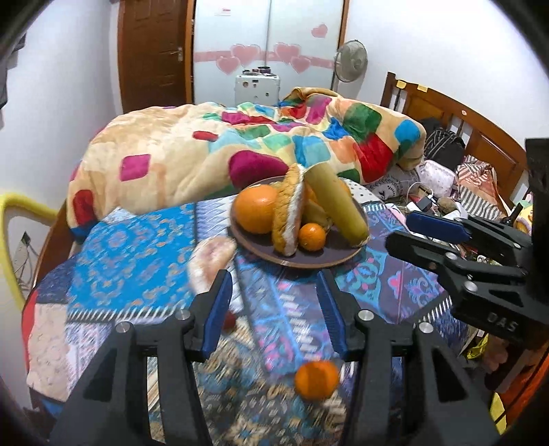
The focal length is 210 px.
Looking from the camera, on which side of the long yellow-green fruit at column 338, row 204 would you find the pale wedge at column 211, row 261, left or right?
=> Left
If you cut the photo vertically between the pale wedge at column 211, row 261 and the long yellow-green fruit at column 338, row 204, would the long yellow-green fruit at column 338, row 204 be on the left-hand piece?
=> No
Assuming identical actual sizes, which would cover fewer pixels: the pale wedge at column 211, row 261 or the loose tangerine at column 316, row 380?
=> The pale wedge
